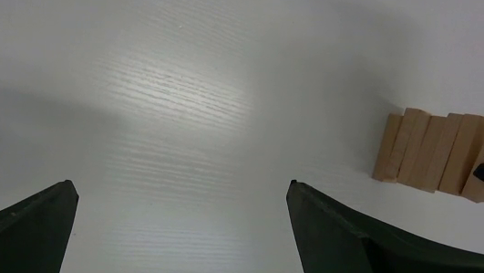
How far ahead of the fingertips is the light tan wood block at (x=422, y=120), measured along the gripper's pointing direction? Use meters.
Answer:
0.166
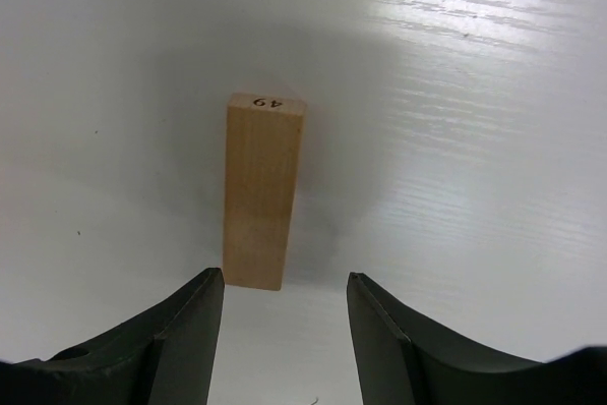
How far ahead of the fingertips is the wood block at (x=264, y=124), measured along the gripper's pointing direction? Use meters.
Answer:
0.024
